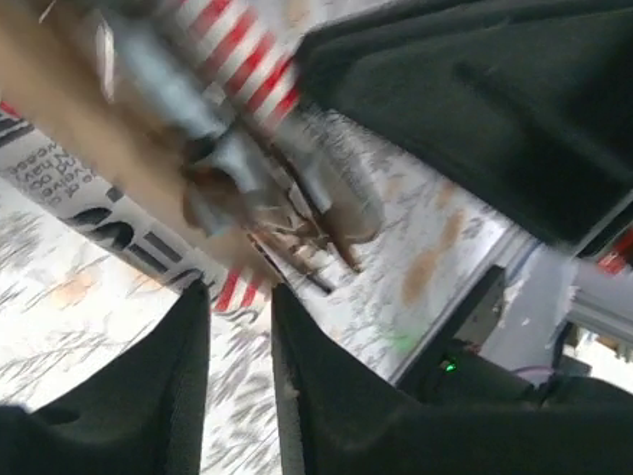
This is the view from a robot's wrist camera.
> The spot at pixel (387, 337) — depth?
0.395 m
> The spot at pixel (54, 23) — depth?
0.116 m
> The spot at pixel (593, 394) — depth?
0.413 m
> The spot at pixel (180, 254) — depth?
0.140 m
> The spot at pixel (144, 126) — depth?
0.129 m
